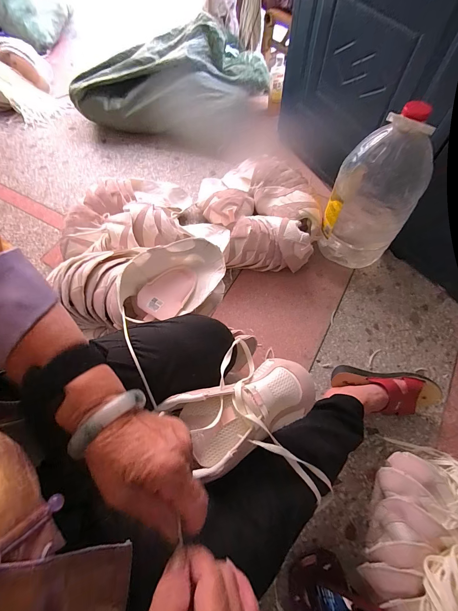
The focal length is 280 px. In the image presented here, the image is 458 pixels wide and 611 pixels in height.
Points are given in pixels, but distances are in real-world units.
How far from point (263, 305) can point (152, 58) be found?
39.23 inches

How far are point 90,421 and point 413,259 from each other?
115.0cm

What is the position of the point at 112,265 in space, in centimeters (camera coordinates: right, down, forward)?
(-22.2, -7.6, 53.7)

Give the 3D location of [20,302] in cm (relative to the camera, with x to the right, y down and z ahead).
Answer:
(-15.6, -0.2, 21.2)

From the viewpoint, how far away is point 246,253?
0.786 m

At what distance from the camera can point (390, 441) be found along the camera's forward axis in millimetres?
653

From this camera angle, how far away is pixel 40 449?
0.824 ft

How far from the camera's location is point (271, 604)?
0.534m

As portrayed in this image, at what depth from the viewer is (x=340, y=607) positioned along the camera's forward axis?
1.558 feet

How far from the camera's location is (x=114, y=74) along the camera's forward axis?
1.025 metres

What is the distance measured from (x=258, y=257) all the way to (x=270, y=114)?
2.751 feet

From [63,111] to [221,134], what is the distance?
71.3 cm

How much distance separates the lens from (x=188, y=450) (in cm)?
21.7

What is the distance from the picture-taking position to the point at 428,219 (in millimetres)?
950

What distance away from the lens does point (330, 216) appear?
0.756 metres

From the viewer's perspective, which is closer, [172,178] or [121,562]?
[121,562]

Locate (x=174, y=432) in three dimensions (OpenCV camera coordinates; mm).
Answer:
(-44, 101, 225)

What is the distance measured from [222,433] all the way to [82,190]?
1053mm

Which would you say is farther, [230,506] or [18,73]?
[18,73]

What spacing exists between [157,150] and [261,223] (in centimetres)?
63.4

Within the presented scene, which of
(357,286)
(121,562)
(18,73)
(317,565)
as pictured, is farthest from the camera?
(18,73)

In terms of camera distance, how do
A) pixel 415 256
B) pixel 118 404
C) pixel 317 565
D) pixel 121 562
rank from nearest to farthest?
pixel 118 404 < pixel 121 562 < pixel 317 565 < pixel 415 256

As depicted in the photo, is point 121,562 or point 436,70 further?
point 436,70
